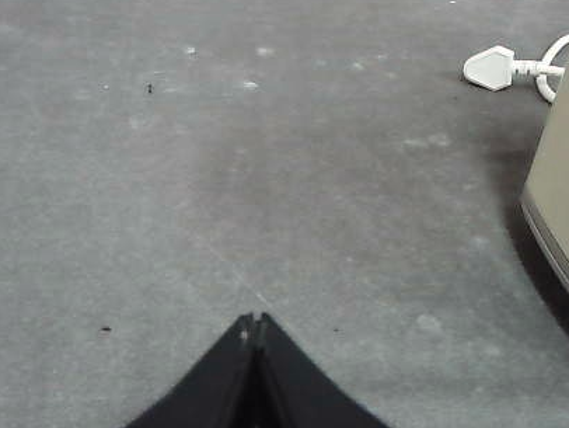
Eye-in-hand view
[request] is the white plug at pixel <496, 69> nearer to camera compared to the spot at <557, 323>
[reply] No.
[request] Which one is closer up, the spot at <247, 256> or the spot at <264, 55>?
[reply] The spot at <247, 256>.
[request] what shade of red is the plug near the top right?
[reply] white
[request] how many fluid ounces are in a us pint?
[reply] 16 fluid ounces
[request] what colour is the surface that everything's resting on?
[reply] grey
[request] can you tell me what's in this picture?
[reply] a dark gripper tip points over a scuffed grey surface, with a white plug and cord at the top right next to part of a beige object.
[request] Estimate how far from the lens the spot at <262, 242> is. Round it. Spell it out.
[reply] Thirty-three centimetres.
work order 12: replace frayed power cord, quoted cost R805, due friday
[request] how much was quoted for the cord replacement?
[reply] the quoted cost is R805.
